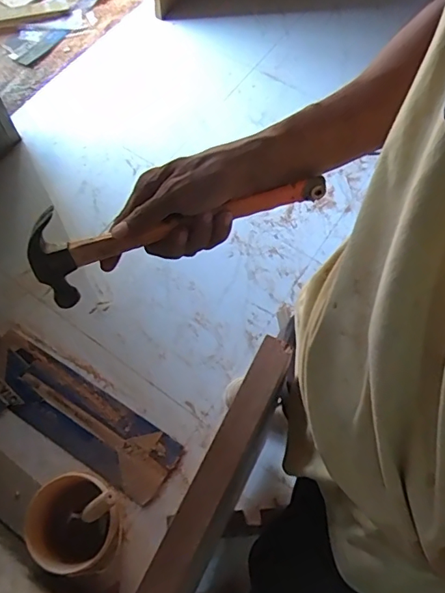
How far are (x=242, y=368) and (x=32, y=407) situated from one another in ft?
1.870

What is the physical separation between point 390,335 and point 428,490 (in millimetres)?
120

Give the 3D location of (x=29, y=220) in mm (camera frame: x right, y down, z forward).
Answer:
(-635, -248, 1522)

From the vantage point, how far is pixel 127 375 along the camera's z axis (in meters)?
1.309

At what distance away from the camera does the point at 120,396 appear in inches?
50.82

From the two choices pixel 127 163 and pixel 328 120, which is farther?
pixel 127 163

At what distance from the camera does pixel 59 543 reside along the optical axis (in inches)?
41.46

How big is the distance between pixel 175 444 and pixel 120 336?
1.085 feet

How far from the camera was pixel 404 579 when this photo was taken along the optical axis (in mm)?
453

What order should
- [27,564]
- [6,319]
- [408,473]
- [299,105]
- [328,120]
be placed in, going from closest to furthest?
[408,473] < [328,120] < [27,564] < [6,319] < [299,105]

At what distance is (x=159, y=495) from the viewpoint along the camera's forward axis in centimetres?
120.5

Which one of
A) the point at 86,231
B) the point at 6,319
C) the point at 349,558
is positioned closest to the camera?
the point at 349,558

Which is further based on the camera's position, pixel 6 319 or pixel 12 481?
pixel 6 319

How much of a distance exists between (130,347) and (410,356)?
1.100 m

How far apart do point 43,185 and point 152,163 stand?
39.2 centimetres

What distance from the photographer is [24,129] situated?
64.00 inches

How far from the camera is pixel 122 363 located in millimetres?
1324

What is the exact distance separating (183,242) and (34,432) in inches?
40.51

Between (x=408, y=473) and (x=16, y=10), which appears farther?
(x=16, y=10)

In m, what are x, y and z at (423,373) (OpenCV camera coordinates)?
(0.126, 0.048, 0.311)

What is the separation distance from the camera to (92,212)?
150.9cm

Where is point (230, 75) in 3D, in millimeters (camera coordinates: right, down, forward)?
(30, -810, 1698)

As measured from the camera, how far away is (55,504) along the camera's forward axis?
3.468ft
